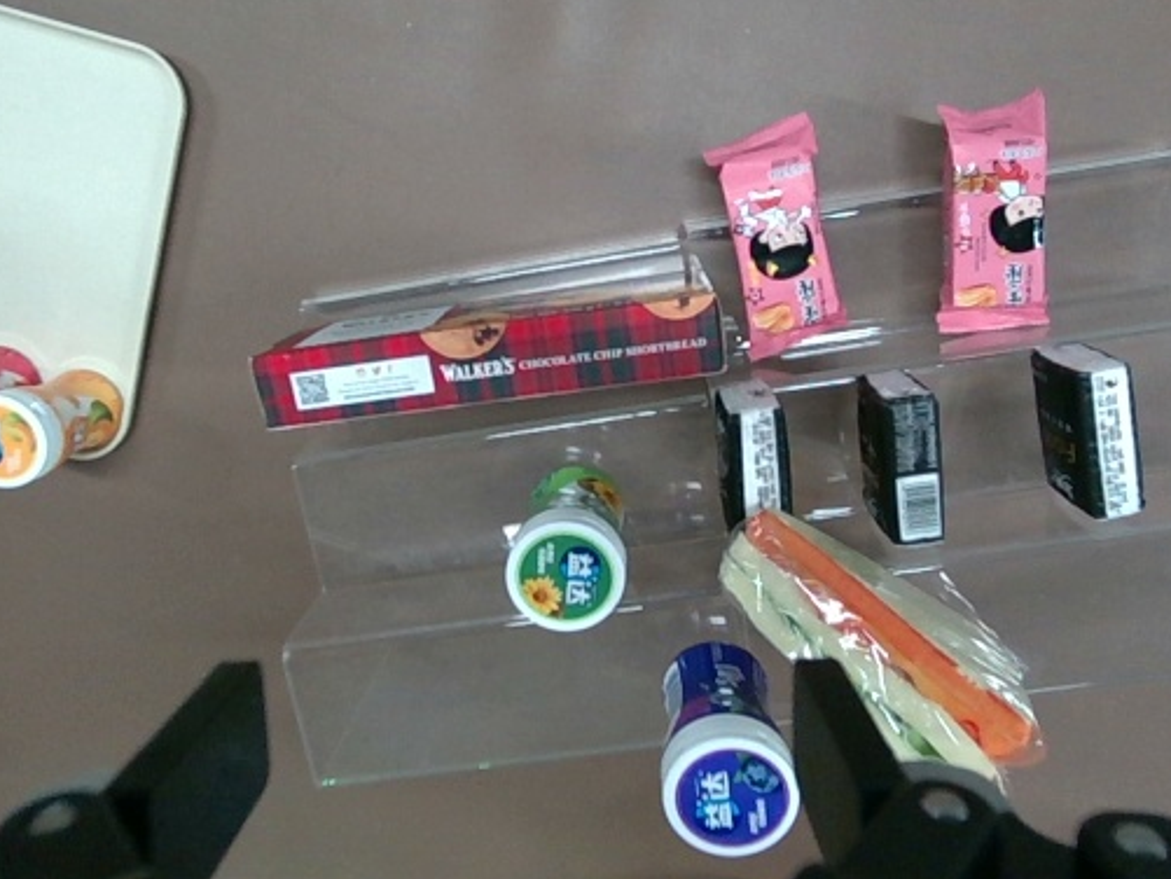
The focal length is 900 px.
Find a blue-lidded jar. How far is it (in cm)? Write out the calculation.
Pixel: (725, 779)
Endpoints: (701, 643), (741, 856)
Size in the image = √((741 - 701)² + (856 - 643)²) = 217 px
Physical size ≈ 9.3 cm
Depth = focal length · physical size / size in the image = 900 · 9.3 / 217 = 38.6 cm
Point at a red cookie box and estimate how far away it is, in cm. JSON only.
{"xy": [492, 372], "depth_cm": 45.3}
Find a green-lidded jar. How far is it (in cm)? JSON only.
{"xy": [569, 564], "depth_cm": 40.7}
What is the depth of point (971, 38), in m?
0.517
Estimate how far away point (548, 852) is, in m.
0.631
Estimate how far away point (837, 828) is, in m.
0.113
